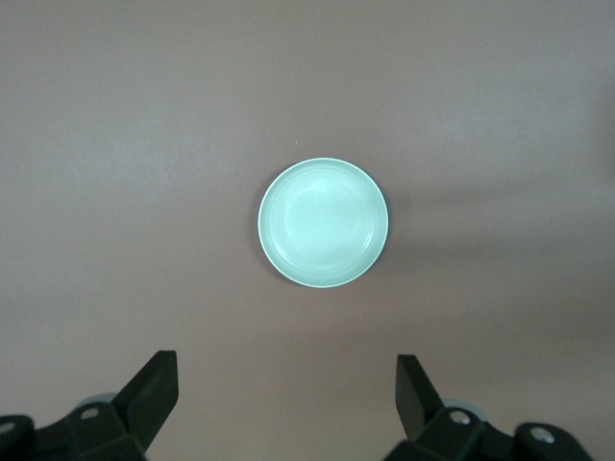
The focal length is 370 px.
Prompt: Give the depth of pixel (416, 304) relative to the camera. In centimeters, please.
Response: I'd estimate 55.6cm.

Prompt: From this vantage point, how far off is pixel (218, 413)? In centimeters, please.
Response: It's roughly 58.0cm from the lens.

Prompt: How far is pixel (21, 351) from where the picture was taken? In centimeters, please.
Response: Maybe 56.8cm.

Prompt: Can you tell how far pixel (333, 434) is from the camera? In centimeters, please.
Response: 58.4cm or so.

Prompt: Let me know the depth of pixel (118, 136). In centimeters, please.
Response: 51.7cm, roughly.

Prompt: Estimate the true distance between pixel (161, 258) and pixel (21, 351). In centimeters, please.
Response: Approximately 26.8cm.

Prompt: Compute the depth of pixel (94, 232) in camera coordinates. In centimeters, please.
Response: It's 53.8cm away.

